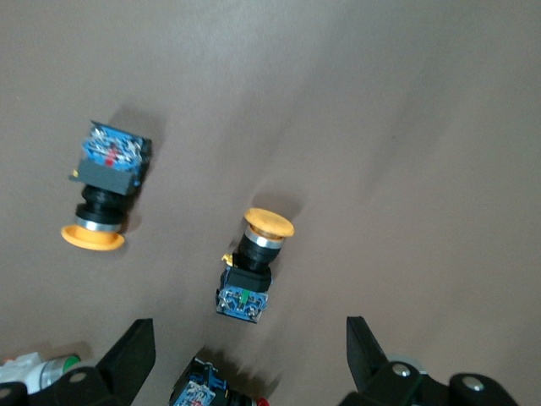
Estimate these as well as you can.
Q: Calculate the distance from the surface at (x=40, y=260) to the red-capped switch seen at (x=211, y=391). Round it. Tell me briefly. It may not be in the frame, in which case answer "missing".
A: Best guess: 16 cm.
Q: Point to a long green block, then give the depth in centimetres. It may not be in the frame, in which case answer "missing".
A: missing
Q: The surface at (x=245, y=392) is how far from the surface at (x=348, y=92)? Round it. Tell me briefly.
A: That's roughly 27 cm.
